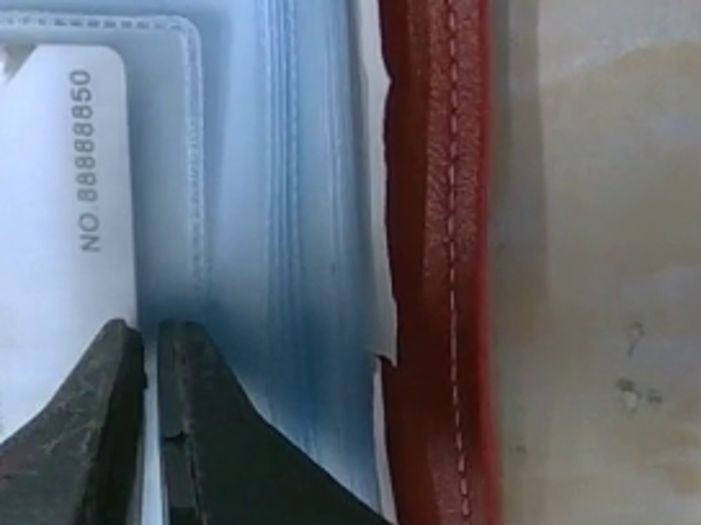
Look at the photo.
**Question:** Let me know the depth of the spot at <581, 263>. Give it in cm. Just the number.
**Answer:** 13.7

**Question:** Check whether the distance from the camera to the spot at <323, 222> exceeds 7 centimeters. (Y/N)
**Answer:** Y

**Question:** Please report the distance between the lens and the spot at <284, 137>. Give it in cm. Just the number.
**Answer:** 13.5

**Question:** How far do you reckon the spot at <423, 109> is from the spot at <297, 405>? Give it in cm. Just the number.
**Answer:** 4.1

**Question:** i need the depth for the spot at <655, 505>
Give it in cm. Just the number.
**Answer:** 14.0

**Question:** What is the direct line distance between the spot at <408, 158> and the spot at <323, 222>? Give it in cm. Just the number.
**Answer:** 1.3

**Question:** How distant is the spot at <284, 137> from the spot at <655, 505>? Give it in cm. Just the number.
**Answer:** 6.2

